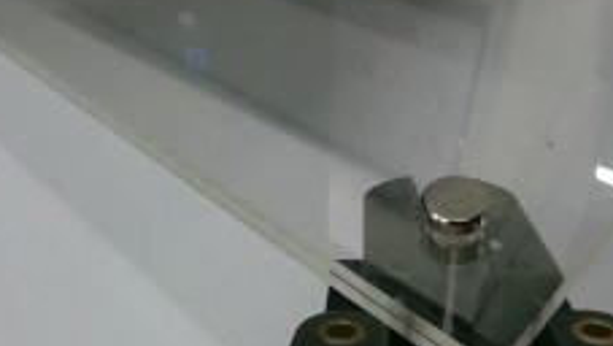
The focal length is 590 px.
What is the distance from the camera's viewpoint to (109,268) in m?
0.166

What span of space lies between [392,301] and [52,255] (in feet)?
0.429

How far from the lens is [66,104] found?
0.729ft

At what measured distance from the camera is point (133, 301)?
156 millimetres

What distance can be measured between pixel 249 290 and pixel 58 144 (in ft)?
0.328

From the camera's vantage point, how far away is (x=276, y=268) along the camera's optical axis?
148mm

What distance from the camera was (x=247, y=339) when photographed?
138 mm

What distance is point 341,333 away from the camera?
7.2cm

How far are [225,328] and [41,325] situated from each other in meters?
0.053

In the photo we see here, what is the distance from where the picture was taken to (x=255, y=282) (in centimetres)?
14.8

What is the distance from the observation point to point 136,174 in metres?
0.189

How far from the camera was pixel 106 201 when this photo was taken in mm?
184

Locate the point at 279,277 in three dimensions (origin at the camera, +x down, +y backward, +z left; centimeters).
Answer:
(2.6, -14.7, 0.6)

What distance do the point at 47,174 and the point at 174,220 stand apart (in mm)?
56

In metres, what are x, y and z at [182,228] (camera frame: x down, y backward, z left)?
(0.015, -0.167, 0.034)

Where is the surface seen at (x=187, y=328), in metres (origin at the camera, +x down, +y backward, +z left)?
(0.038, -0.145, 0.028)
